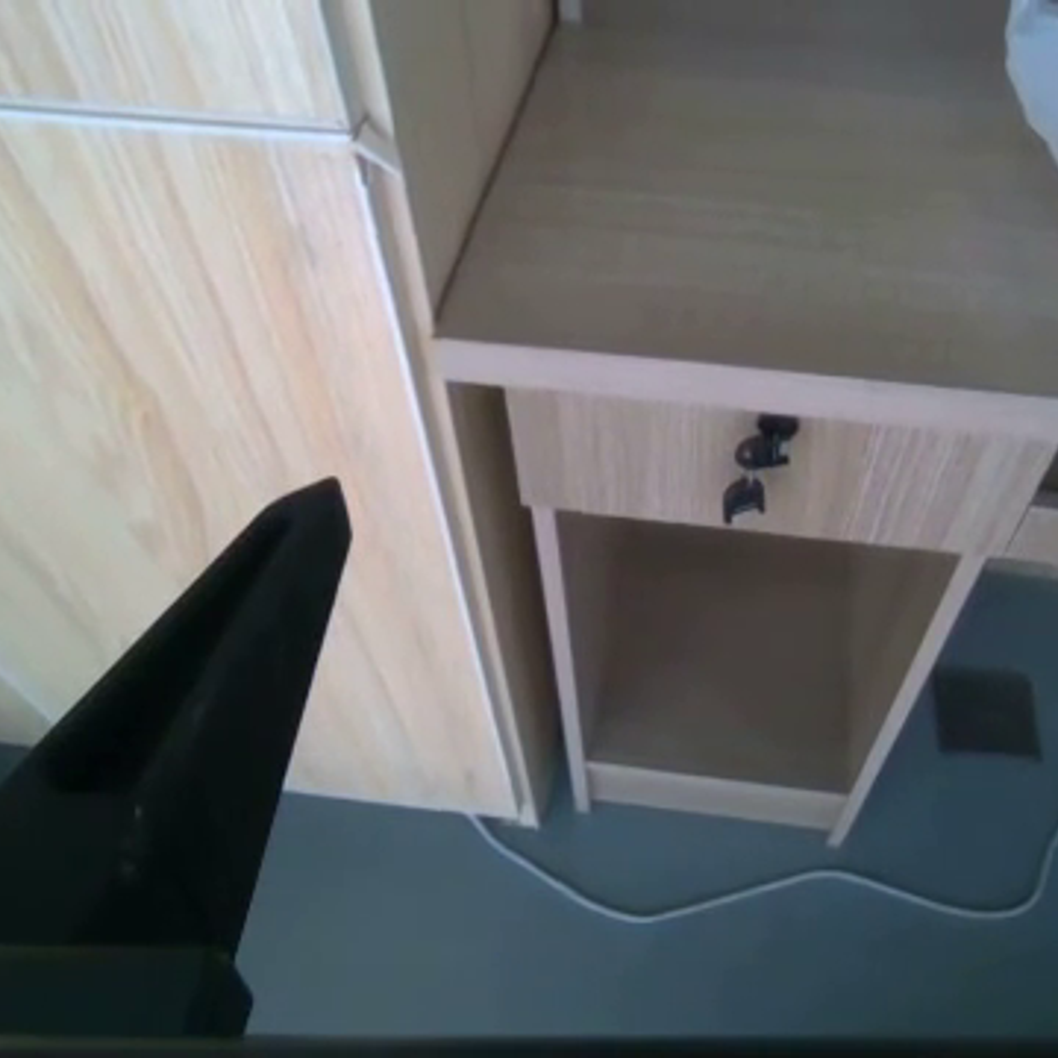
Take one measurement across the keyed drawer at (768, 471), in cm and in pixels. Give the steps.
Real span ≈ 27.4 cm
Edge pixels: (516, 445), (1030, 499)
Span in pixels = sqrt((1030 - 516)^2 + (499 - 445)^2) = 517 px
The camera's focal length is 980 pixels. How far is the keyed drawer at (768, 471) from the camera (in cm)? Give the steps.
Distance from the camera = focal length * real span / span in pixels = 980 * 27.4 / 517 = 51.9 cm
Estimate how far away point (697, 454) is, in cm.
51.2
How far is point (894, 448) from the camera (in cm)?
49.6
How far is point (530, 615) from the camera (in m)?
0.741
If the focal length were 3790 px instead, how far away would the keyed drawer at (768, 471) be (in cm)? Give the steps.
Distance from the camera = focal length * real span / span in pixels = 3790 * 27.4 / 517 = 200.9 cm
